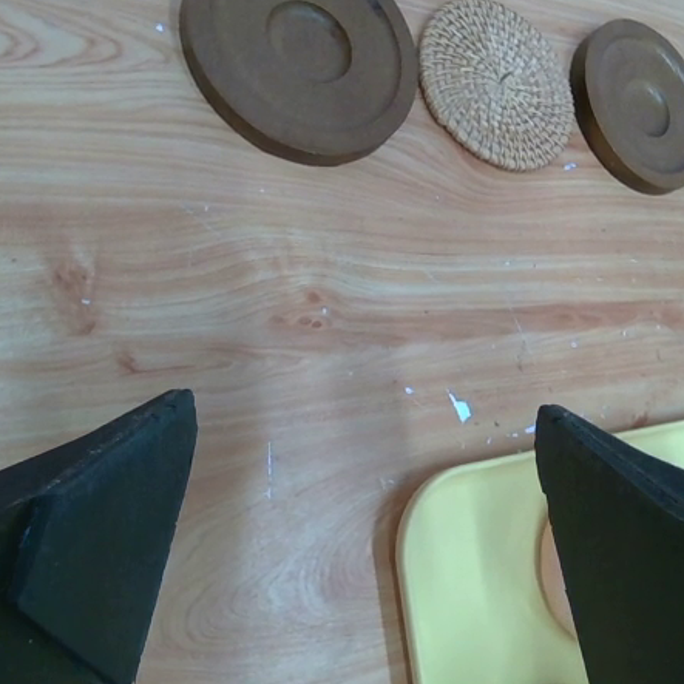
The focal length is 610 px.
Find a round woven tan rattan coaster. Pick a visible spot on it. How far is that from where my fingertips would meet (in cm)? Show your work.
Where the fingertips would meet: pixel (363, 412), depth ≈ 14.9 cm
Round woven tan rattan coaster: pixel (496, 85), depth ≈ 31.6 cm
Forward = object depth - fingertip depth = 31.6 - 14.9 = 16.7 cm
Right of the fingertips ≈ 6.9 cm
Down from the fingertips ≈ -15.1 cm
Total distance = √(forward² + right² + down²) = √(16.7² + 6.9² + (-15.1)²) = 23.5 cm
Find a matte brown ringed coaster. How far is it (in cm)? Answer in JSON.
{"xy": [300, 47], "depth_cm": 26.7}
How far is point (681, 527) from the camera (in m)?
0.079
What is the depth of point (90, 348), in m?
0.212
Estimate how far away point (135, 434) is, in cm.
11.2
